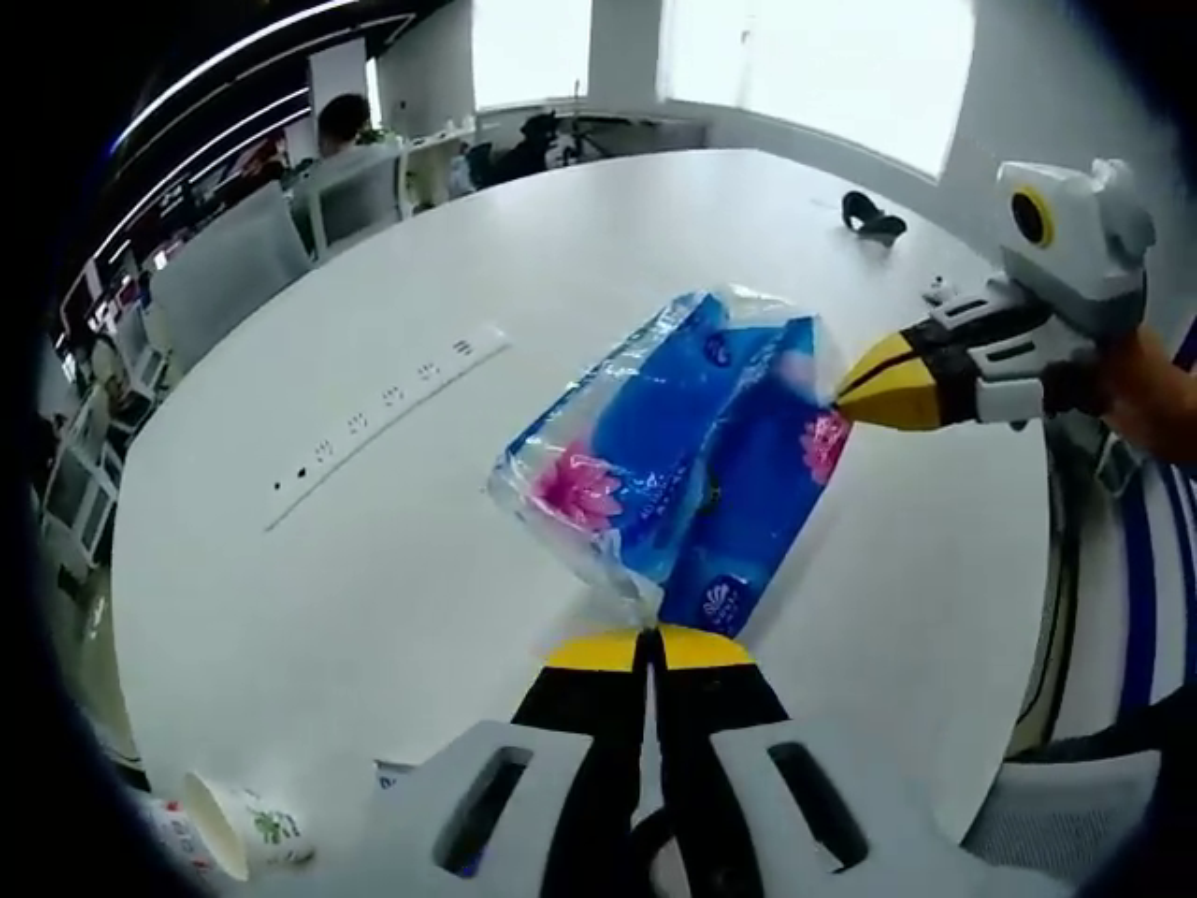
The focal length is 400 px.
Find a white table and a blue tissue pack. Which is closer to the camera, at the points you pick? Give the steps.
White table: pixel (374, 562), depth ~ 22.1 cm
Blue tissue pack: pixel (674, 468), depth ~ 13.7 cm
Compare the depths: 13.7 < 22.1
Answer: blue tissue pack
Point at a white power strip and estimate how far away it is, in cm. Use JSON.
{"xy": [388, 416], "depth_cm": 29.7}
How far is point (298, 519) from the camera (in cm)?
23.3
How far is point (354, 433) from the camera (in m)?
0.285
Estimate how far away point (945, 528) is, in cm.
25.0
